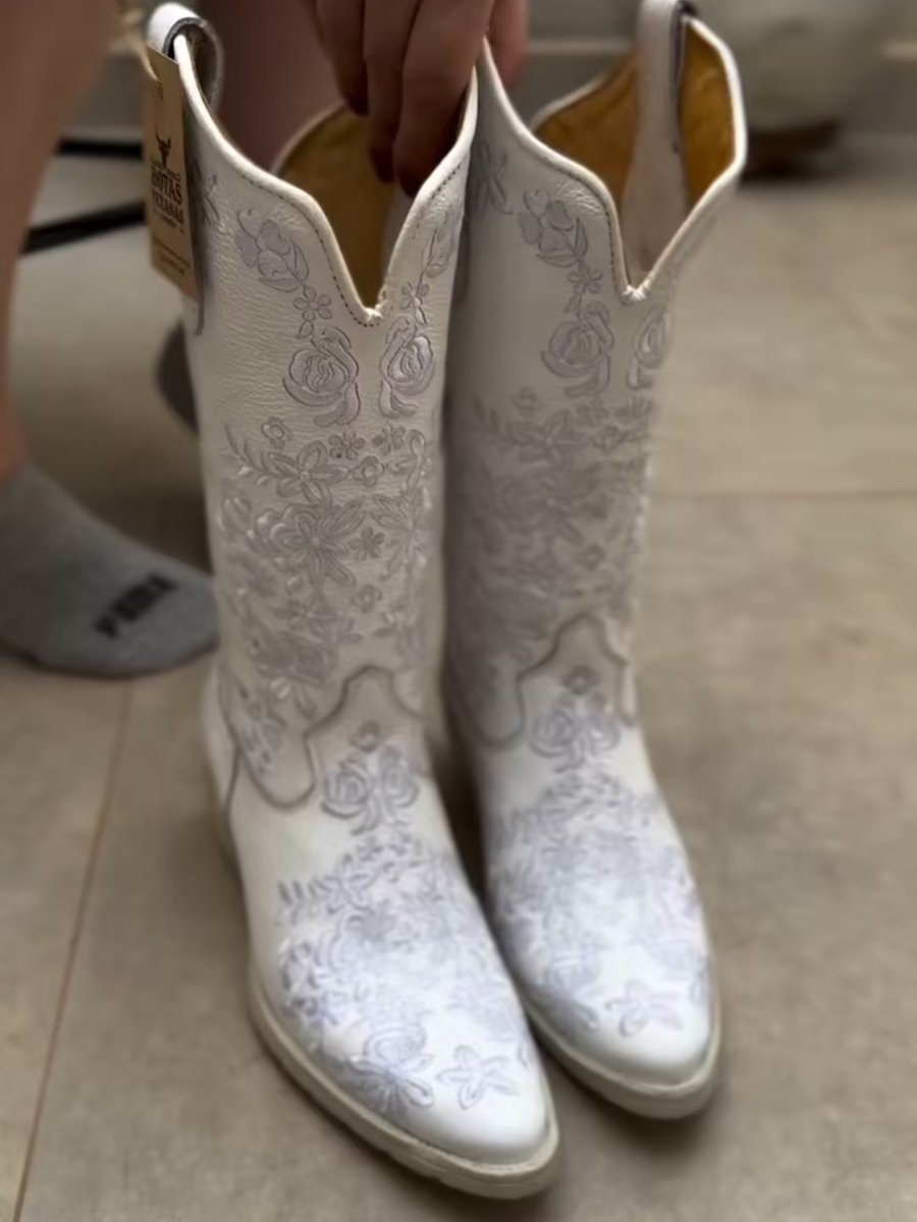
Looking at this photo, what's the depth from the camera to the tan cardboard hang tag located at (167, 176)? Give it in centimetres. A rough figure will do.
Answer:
77 centimetres
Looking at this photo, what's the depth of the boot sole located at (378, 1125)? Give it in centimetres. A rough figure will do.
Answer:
80 centimetres
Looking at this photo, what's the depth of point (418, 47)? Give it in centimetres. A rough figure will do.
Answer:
77 centimetres
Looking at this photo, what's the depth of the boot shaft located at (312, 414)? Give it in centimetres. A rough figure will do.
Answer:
78 centimetres
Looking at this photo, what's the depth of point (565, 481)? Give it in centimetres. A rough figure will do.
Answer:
85 centimetres
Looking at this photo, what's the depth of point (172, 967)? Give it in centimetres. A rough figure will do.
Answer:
90 centimetres
